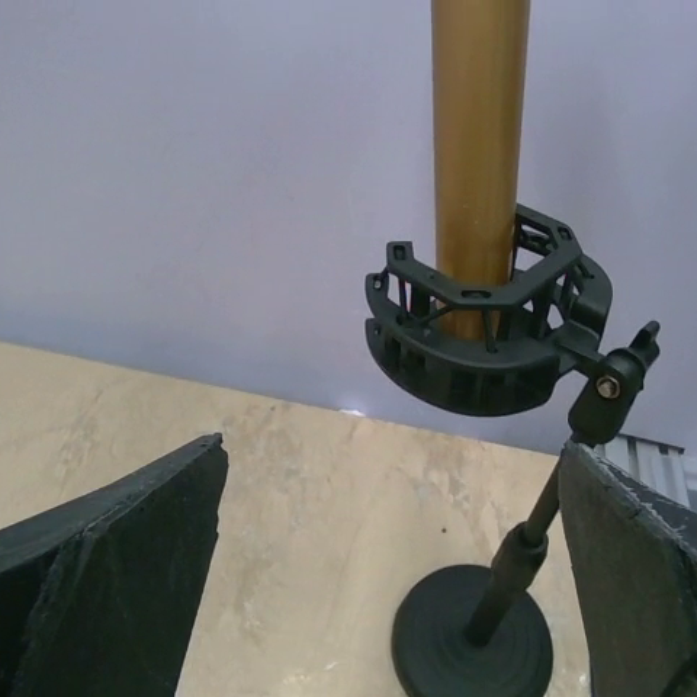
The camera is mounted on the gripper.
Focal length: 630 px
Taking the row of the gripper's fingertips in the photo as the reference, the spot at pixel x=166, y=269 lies above it.
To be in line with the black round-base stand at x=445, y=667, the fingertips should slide 2.0 cm to the right.
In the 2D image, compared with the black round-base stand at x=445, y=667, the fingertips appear higher.
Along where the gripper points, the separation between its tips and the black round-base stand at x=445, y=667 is 3.5 cm.
